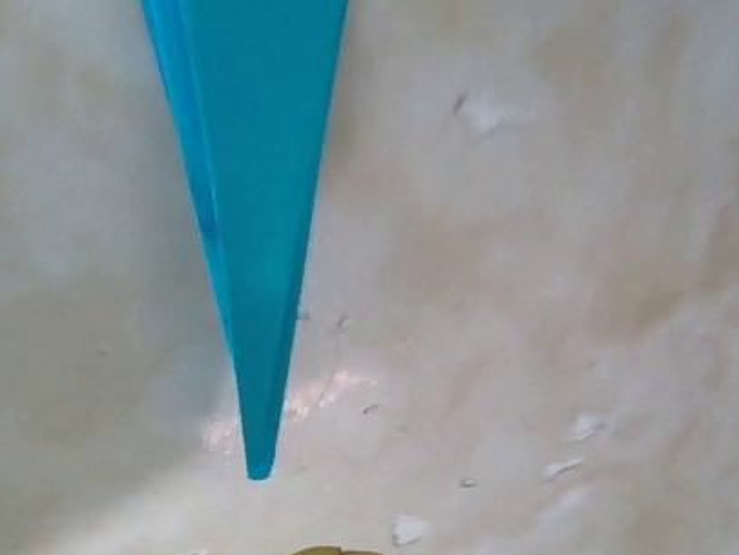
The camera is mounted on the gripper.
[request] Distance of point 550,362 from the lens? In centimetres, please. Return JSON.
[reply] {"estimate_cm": 14.9}
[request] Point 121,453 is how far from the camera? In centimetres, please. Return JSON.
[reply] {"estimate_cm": 10.4}
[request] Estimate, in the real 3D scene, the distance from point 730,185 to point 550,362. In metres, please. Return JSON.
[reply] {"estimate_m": 0.063}
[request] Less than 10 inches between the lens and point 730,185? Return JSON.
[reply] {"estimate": true}
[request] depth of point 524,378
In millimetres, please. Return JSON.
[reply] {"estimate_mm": 146}
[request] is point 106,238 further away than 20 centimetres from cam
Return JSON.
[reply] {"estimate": false}
